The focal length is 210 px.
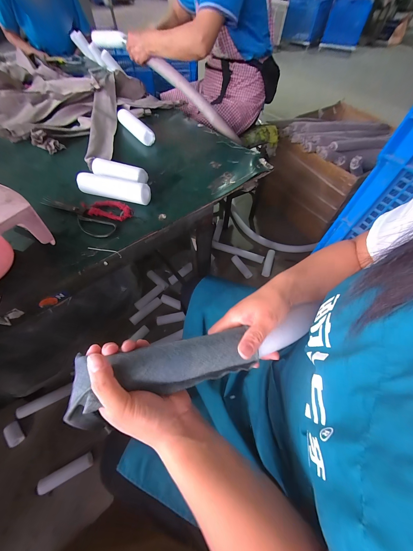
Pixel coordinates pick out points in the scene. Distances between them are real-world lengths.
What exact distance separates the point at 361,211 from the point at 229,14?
800 millimetres

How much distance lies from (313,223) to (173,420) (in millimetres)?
1344

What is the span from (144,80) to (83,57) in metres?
0.807

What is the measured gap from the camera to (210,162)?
58.2 centimetres

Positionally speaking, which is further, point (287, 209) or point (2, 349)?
point (287, 209)

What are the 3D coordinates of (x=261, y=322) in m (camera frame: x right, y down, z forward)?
(0.067, 0.057, 0.250)

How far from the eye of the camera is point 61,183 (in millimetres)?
515

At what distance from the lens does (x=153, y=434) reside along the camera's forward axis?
0.194 meters

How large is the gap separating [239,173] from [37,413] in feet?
3.826

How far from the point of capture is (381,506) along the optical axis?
4.44 inches

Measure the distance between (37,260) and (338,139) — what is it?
1.372 metres

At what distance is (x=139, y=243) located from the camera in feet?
1.458

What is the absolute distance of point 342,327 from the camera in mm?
207

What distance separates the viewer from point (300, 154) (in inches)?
45.35

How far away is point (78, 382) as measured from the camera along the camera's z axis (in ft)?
0.706

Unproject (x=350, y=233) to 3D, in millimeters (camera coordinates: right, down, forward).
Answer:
(343, -100, 489)

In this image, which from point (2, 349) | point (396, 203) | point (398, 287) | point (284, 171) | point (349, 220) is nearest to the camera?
point (398, 287)

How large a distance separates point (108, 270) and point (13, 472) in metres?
0.884

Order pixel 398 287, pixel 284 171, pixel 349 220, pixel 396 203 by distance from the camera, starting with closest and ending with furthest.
pixel 398 287
pixel 396 203
pixel 349 220
pixel 284 171

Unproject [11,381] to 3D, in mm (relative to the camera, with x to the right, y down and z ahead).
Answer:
(-779, 423, 823)

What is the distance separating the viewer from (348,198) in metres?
1.067

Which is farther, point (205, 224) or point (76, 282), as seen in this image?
point (205, 224)

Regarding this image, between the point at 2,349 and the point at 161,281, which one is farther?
the point at 161,281
